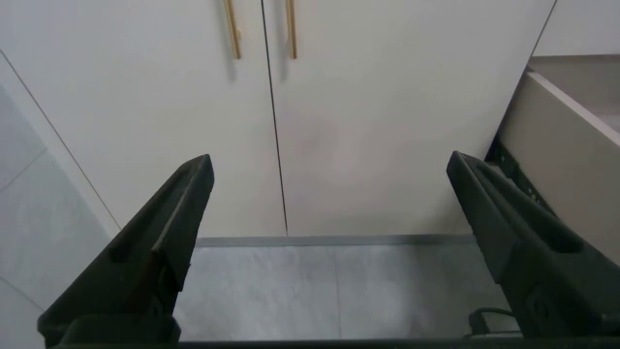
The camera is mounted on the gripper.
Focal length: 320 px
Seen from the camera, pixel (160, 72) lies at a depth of 476 millimeters.
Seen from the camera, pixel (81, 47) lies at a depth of 450 millimeters.
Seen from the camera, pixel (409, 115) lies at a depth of 535 millimeters.
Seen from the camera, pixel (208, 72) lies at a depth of 477 millimeters.
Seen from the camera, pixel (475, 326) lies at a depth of 685 millimeters.
